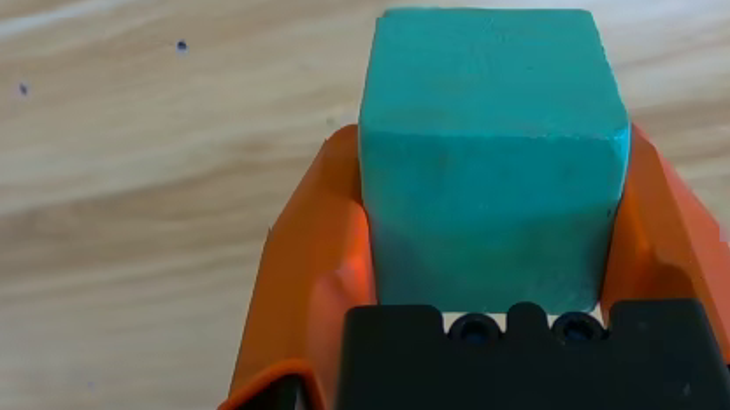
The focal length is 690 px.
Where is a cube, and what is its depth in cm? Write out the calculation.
Pixel: (490, 156)
Edge pixels: (360, 161), (627, 161)
Size in the image = 627 - 360 = 267 px
True size ≈ 4.2 cm
Distance = focal length * true size / size in the image = 690 * 4.2 / 267 = 10.9 cm
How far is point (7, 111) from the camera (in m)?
0.26
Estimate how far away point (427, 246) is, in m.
0.12
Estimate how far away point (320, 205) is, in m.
0.11
